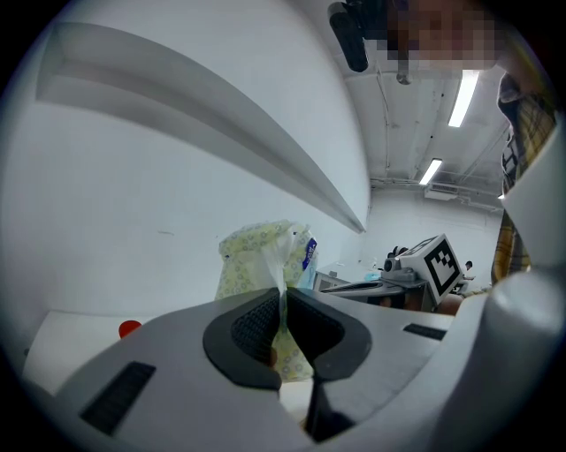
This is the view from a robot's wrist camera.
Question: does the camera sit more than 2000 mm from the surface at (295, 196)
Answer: No.

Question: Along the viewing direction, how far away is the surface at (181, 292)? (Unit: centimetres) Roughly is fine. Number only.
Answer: 37

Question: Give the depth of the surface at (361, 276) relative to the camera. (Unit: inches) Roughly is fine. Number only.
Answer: 48

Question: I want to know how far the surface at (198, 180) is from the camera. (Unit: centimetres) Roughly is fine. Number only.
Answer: 38

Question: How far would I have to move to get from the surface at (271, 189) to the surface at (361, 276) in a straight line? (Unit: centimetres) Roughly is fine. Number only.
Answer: 127

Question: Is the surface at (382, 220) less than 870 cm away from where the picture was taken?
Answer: Yes.

